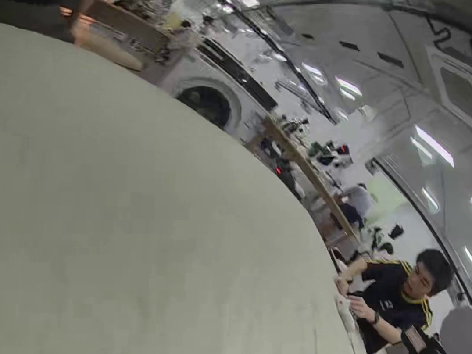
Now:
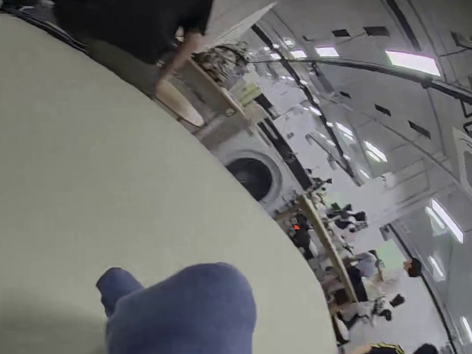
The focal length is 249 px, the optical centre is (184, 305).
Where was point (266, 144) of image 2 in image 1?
[214, 68]
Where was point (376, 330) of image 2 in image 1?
hidden
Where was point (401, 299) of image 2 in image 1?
[400, 230]
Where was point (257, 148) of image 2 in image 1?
[205, 75]
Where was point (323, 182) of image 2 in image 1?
[300, 124]
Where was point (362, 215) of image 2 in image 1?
[344, 149]
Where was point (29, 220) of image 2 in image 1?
out of view
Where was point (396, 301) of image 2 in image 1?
[395, 232]
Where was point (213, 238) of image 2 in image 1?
[102, 120]
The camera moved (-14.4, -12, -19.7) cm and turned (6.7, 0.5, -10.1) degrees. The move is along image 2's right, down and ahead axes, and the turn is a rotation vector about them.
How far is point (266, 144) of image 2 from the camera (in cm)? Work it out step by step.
Same point in image 1: (214, 68)
Lens distortion: too large to triangulate
Estimated depth ≈ 123.3 cm
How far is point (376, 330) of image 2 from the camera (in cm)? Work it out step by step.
Same point in image 1: hidden, so can't triangulate
Estimated depth ≈ 377.0 cm
